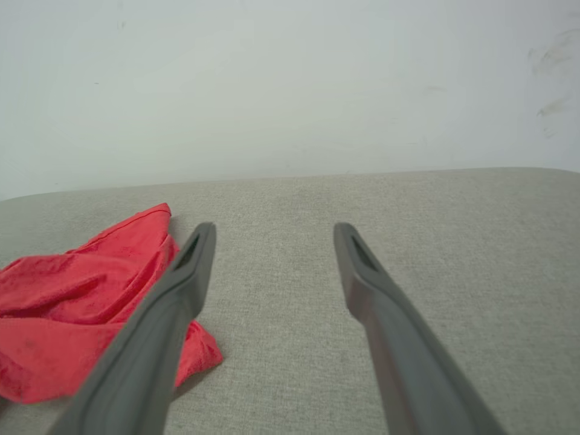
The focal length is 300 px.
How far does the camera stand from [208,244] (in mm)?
94

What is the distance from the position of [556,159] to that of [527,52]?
0.717 ft

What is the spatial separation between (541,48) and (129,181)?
855 mm

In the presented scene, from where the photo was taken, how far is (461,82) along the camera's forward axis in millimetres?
511

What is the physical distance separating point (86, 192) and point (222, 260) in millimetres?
381

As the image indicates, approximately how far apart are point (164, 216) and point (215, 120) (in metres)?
0.320

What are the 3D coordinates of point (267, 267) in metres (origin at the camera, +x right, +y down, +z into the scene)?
(-0.023, 0.049, 0.291)

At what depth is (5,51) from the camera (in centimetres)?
55.2

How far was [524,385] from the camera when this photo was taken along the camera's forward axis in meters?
0.191

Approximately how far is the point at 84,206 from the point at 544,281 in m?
0.586

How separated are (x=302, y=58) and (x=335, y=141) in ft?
0.539

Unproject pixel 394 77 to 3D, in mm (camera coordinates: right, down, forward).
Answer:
(182, -244, 518)

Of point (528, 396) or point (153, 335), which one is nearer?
point (153, 335)

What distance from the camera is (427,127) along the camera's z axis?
22.06 inches

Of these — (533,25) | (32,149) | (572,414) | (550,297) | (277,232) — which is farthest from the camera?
(32,149)

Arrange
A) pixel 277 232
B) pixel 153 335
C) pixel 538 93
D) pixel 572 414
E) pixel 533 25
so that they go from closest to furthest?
pixel 153 335 → pixel 572 414 → pixel 277 232 → pixel 533 25 → pixel 538 93

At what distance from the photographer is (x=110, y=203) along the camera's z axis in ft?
1.482

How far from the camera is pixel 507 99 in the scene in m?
0.518

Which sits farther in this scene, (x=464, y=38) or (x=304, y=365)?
(x=464, y=38)

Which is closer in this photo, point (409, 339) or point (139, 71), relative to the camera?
point (409, 339)

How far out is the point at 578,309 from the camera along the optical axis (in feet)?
0.750

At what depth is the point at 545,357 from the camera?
0.665 ft

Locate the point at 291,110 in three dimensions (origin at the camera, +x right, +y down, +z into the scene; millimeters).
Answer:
(2, -207, 569)
